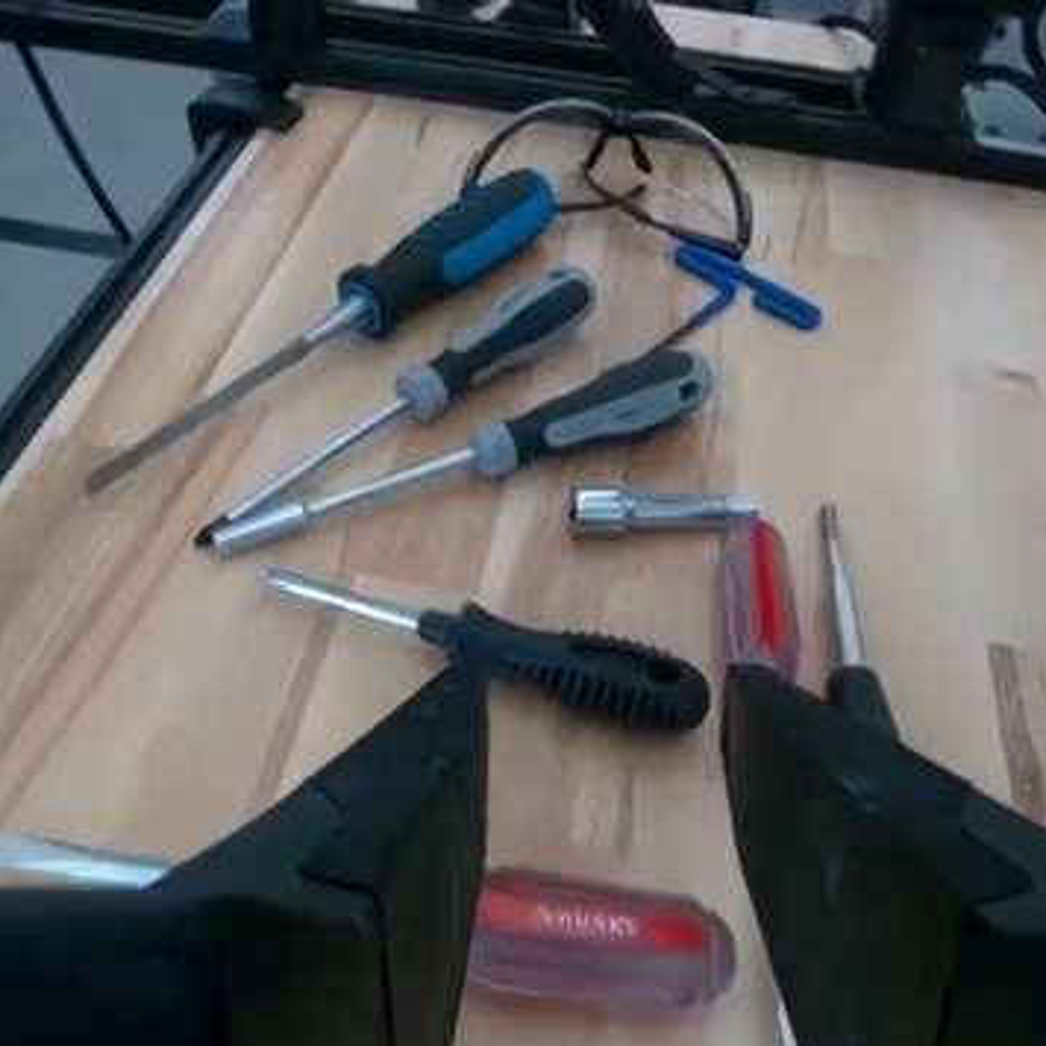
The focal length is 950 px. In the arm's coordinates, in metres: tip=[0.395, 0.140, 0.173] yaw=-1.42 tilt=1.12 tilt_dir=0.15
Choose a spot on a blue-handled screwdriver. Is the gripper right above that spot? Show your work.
Blue-handled screwdriver: pixel (442, 251)
Going straight down, the gripper lands: below the image
Gap right in the image ≈ -0.043 m
Gap up in the image ≈ 0.313 m
Image right, in the arm's axes = (cos(yaw), sin(yaw)) = (cos(-1.42), sin(-1.42)) = (0.150, -0.989)
Image up, in the arm's axes = (-sin(yaw), cos(yaw)) = (0.989, 0.150)
Move = gap right · image right + gap up · image up = -0.043 · (0.150, -0.989) + 0.313 · (0.989, 0.150) = (0.303, 0.089) m
Target = tip + move = (0.395, 0.140) + (0.303, 0.089) = (0.698, 0.229) m
Length of the move = √(0.303² + 0.089²) = 0.316 m
Lined up (within 0.02 m)? 0.316 ≥ 0.02, so no
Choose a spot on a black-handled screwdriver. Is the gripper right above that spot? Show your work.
Black-handled screwdriver: pixel (559, 674)
Going straight down, the gripper lands: below the image
Gap right in the image ≈ 0.003 m
Gap up in the image ≈ 0.109 m
Image right, in the arm's axes = (cos(yaw), sin(yaw)) = (cos(-1.42), sin(-1.42)) = (0.150, -0.989)
Image up, in the arm's axes = (-sin(yaw), cos(yaw)) = (0.989, 0.150)
Move = gap right · image right + gap up · image up = 0.003 · (0.150, -0.989) + 0.109 · (0.989, 0.150) = (0.108, 0.013) m
Target = tip + move = (0.395, 0.140) + (0.108, 0.013) = (0.503, 0.153) m
Length of the move = √(0.108² + 0.013²) = 0.109 m
Lined up (within 0.02 m)? 0.109 ≥ 0.02, so no
